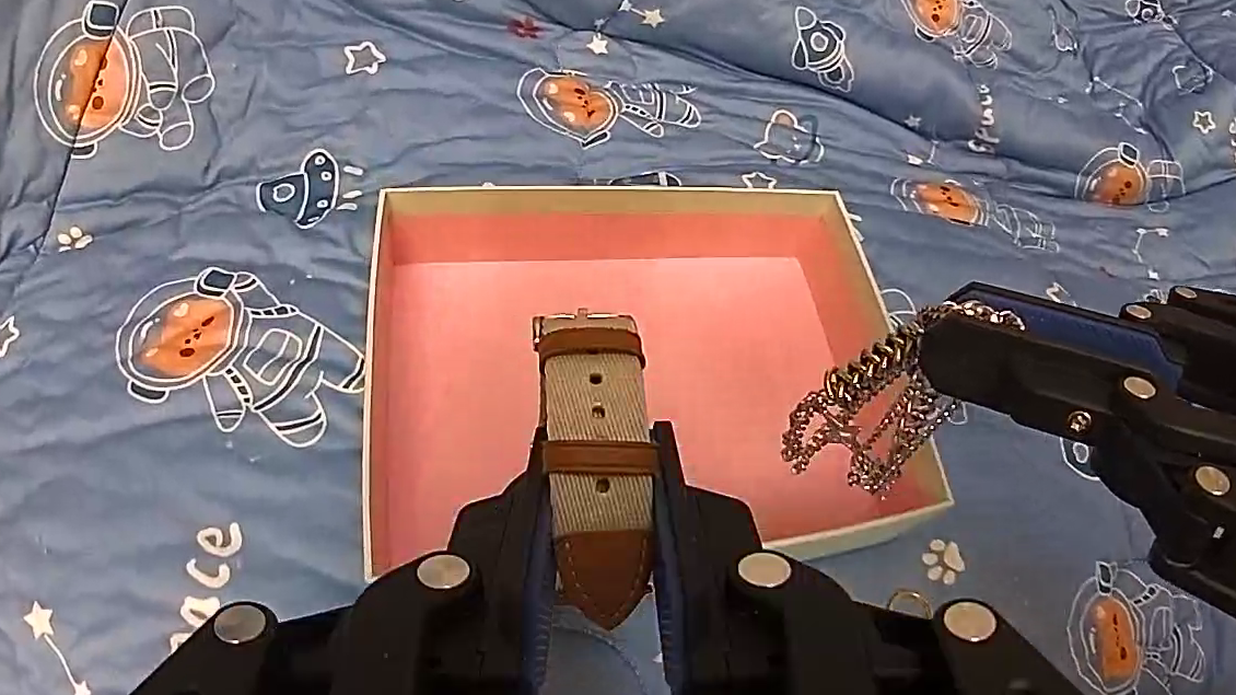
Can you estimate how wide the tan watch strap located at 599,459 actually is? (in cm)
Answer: Probably around 1.7 cm.
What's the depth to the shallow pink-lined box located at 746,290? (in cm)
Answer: It's 31.1 cm away.
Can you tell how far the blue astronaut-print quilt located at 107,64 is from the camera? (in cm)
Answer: It's about 27.0 cm away.
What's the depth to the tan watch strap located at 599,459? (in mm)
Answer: That's 99 mm.
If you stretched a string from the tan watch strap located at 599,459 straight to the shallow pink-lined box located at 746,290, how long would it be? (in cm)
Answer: They're about 22.2 cm apart.
